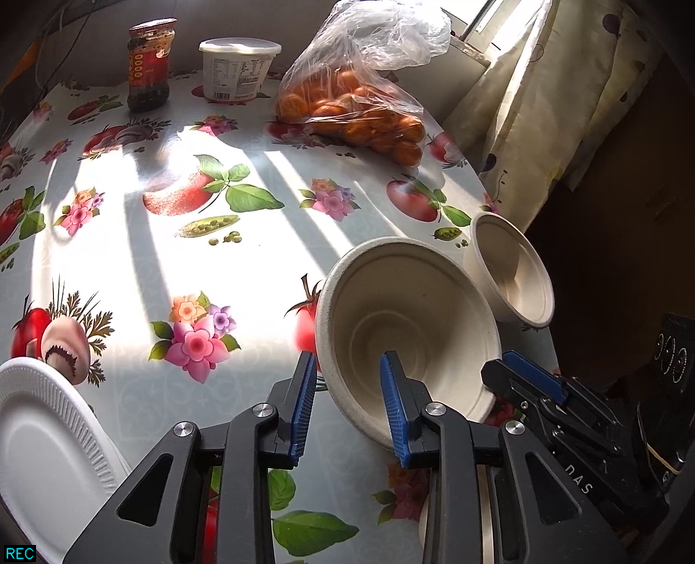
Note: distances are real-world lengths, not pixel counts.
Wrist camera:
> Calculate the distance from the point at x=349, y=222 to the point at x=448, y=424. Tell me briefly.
My estimate is 199 mm.
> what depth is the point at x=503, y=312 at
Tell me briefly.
Looks like 204 mm.
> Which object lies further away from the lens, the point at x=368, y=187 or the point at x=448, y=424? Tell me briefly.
The farther one is the point at x=368, y=187.
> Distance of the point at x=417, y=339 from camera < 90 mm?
No
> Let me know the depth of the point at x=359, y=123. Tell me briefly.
Looks like 281 mm.
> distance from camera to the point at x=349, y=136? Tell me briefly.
Close to 293 mm.
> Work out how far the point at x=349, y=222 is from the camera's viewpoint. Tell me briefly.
Roughly 237 mm from the viewpoint.
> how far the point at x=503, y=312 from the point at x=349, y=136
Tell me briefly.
The distance is about 265 mm.
